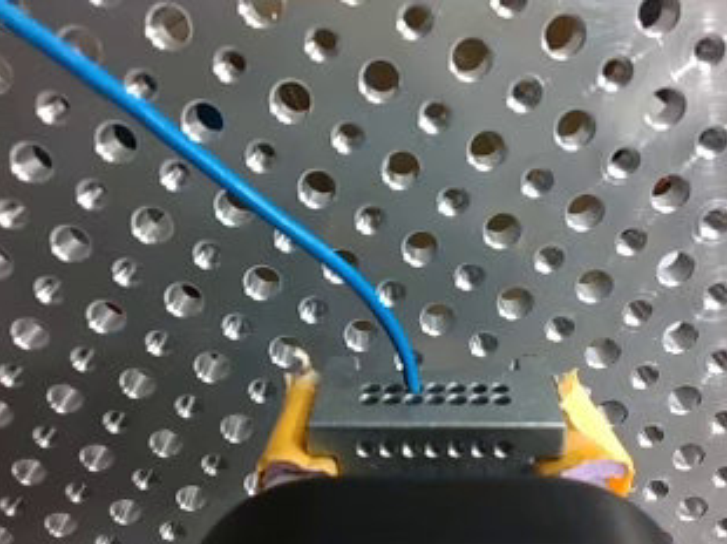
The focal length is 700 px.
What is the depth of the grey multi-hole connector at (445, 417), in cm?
11.4
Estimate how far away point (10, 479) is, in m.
0.198
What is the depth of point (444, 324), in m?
0.183
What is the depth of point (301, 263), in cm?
17.2
